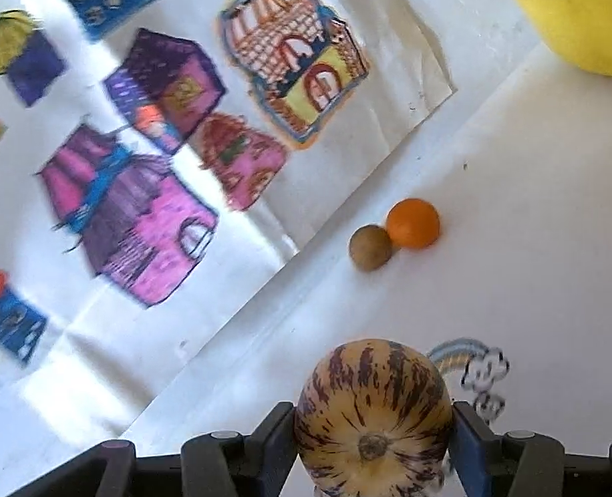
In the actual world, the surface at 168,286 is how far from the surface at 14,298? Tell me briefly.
Best guess: 9.7 cm.
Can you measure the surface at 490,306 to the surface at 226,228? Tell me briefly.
Approximately 15.9 cm.
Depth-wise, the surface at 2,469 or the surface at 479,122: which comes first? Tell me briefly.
The surface at 2,469, it seems.
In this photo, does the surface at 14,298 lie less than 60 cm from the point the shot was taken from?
Yep.
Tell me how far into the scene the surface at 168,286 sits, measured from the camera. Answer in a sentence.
Its depth is about 29.5 cm.
